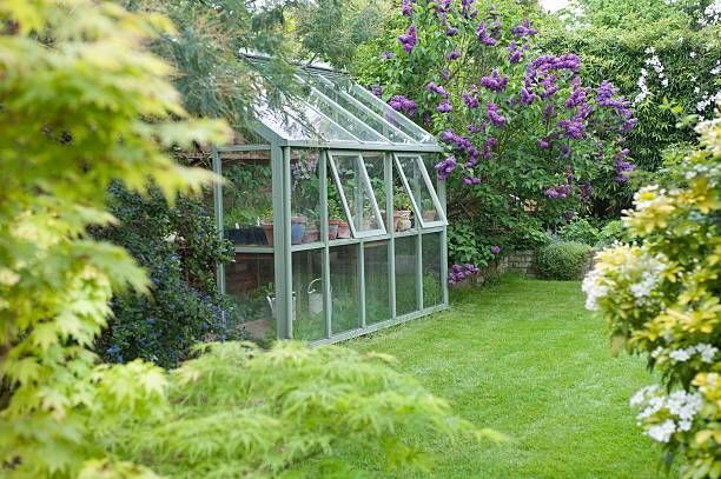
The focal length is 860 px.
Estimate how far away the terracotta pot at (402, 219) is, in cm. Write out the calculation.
Opposite edges: (402, 210), (402, 231)
Real size: about 23.8 cm
Size in pixels = 231 - 210 = 21 px
Distance = focal length * real size / size in pixels = 860 * 23.8 / 21 = 974.7 cm
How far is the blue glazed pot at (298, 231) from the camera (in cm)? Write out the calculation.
Opposite edges: (299, 215), (297, 244)
Real size: about 26.4 cm
Size in pixels = sqrt((299 - 297)^2 + (244 - 215)^2) = 29 px
Distance = focal length * real size / size in pixels = 860 * 26.4 / 29 = 782.9 cm
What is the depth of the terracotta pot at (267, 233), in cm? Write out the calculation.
Opposite edges: (267, 223), (268, 245)
Real size: about 20.2 cm
Size in pixels = sqrt((268 - 267)^2 + (245 - 223)^2) = 22 px
Distance = focal length * real size / size in pixels = 860 * 20.2 / 22 = 789.6 cm
